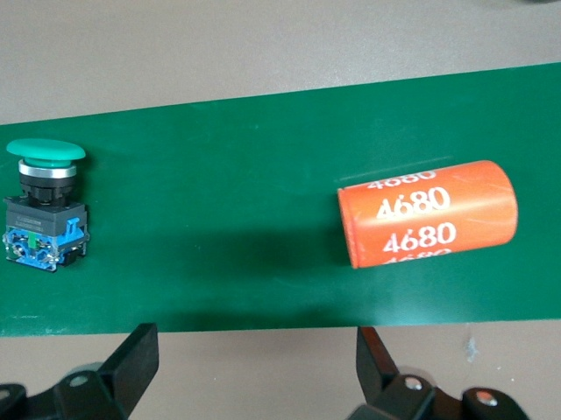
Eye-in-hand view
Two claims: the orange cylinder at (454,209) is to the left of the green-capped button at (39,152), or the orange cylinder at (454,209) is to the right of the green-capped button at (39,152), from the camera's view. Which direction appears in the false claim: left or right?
Left.
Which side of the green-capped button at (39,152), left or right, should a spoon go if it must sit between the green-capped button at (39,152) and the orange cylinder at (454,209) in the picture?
Right.
